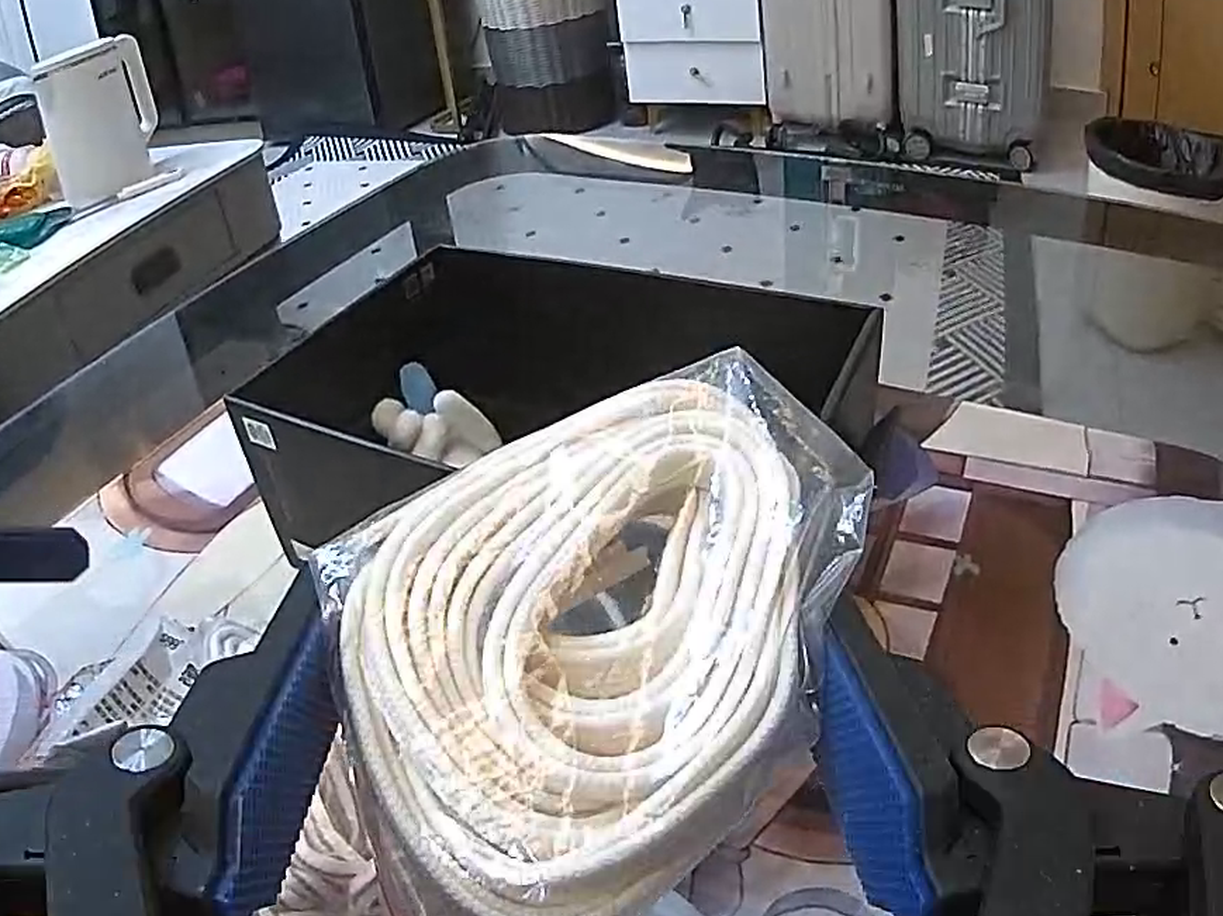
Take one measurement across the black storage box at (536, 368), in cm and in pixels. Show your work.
Actual size: about 19.9 cm
Endpoints: (237, 430), (852, 304)
Apparent size = sqrt((852 - 237)^2 + (430 - 304)^2) = 628 px
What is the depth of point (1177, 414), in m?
0.313
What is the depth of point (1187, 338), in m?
0.365
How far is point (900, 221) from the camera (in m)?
0.514
